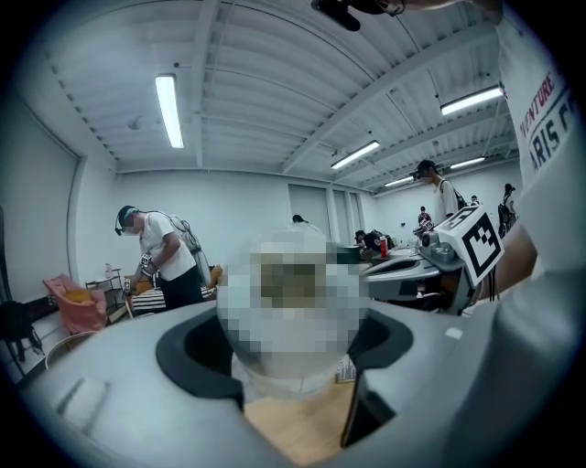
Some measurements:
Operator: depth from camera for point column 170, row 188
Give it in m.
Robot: 2.290 metres.
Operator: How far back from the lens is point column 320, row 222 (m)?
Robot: 4.486 metres.
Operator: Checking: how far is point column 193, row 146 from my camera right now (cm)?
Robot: 205.3 centimetres.
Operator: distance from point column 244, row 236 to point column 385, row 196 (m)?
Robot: 6.494 metres.
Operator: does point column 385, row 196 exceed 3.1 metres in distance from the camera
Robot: Yes.
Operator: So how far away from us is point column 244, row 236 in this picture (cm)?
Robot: 305.2 centimetres.
